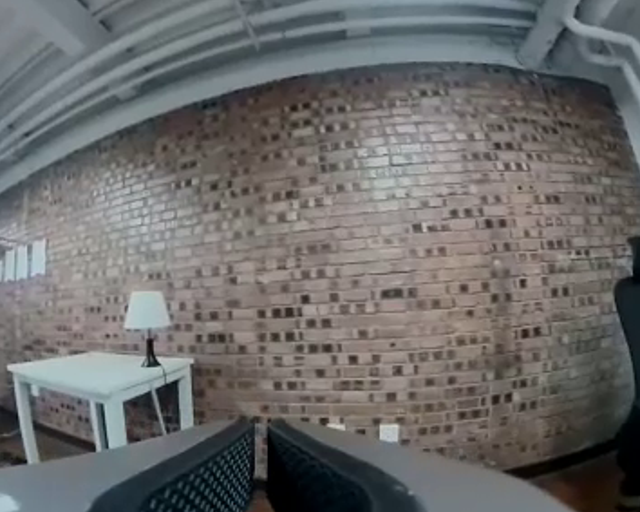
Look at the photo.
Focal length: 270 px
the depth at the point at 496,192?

Maybe 1337 mm.

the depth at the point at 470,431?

Maybe 1138 mm.

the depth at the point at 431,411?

Maybe 1169 mm.

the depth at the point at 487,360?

Maybe 1199 mm.

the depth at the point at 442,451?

Maybe 1127 mm.

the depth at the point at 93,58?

Maybe 1123 mm.

